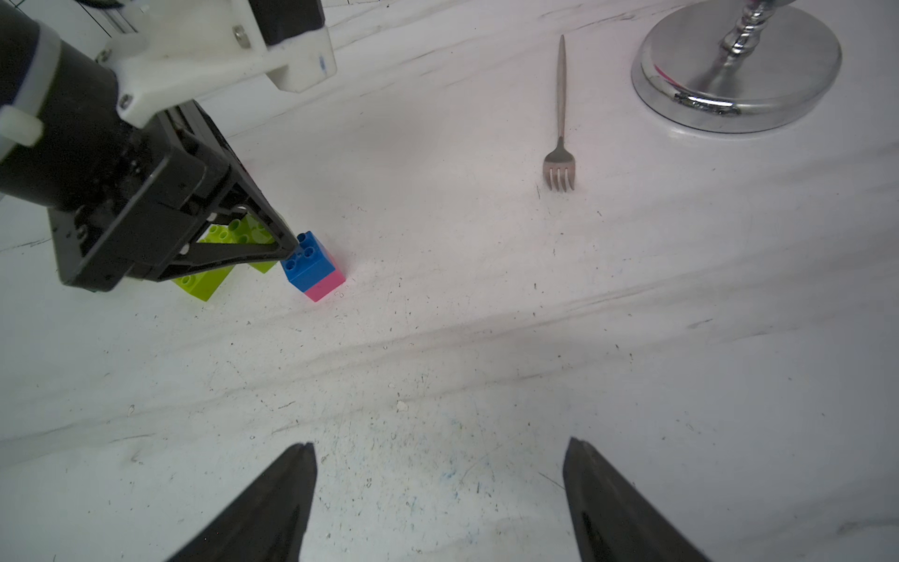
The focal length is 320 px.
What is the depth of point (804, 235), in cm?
22.6
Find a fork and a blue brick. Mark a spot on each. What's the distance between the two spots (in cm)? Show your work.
Fork: pixel (560, 160), depth ≈ 28.5 cm
Blue brick: pixel (307, 266), depth ≈ 24.7 cm
Offset across the image ≈ 23.1 cm
Depth offset = 28.5 - 24.7 = 3.8 cm
Distance = √(offset across the image² + depth offset²) = √(23.1² + 3.8²) = 23.4 cm
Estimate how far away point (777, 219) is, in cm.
23.4
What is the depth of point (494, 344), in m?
0.23
